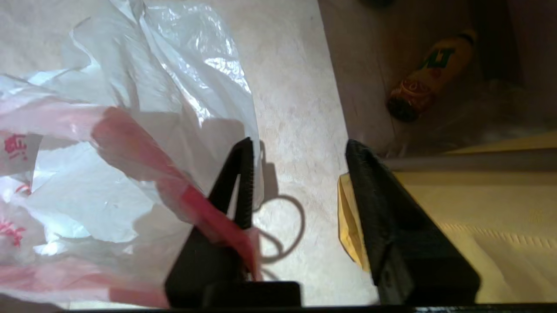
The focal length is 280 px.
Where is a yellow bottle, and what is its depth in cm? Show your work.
Position in the image: (428, 74)
Opposite edges: (393, 116), (474, 31)
Apparent size = sqrt((474 - 393)^2 + (116 - 31)^2) = 117 px
Physical size: about 19.9 cm
Distance from the camera = focal length * physical size / apparent size = 280 * 19.9 / 117 = 47.6 cm
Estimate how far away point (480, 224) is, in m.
0.231
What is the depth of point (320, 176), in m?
0.450
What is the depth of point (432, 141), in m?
0.493
